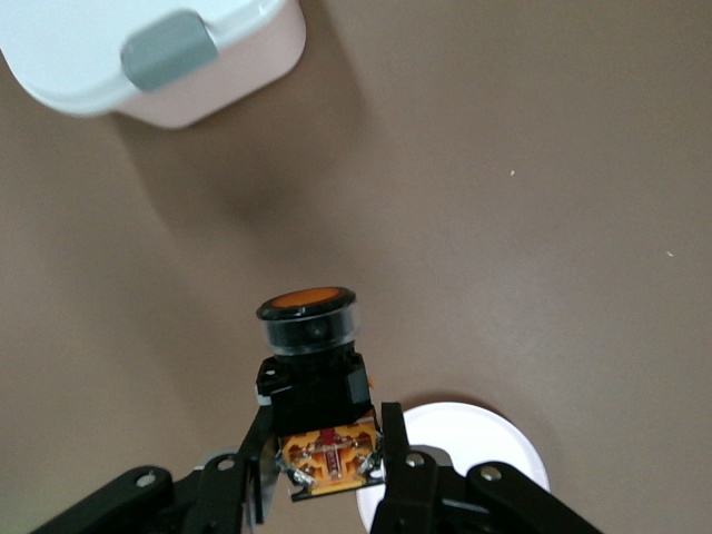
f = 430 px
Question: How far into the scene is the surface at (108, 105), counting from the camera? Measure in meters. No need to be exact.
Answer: ~0.32 m

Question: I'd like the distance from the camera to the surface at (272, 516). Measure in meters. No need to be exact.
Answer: ~0.46 m

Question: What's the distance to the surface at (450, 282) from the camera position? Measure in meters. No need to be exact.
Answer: ~0.43 m

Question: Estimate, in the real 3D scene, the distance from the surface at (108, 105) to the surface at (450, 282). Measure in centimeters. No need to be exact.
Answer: ~33 cm

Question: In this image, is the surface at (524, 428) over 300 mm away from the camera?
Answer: yes

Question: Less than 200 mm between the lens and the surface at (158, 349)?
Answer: no

